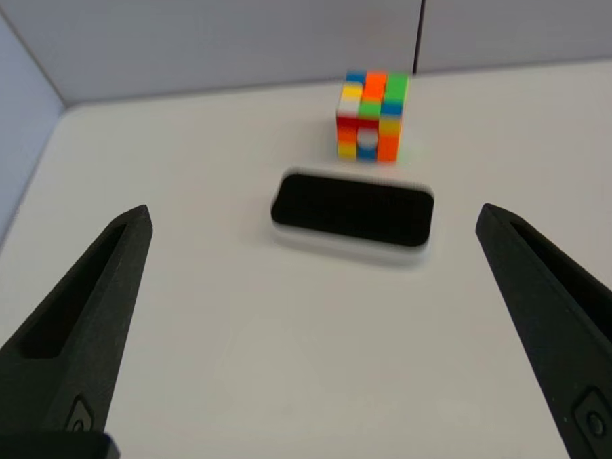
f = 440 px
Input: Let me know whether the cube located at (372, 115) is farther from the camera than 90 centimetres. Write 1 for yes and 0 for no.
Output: 0
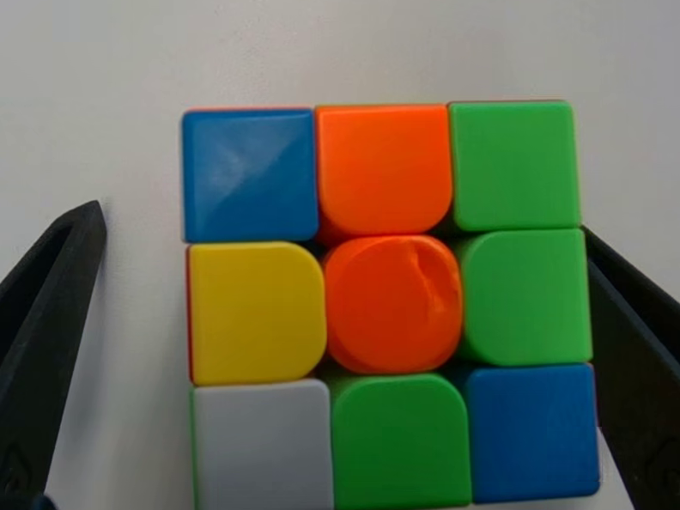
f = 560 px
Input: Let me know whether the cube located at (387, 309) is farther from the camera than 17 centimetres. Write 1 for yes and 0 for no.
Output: 0
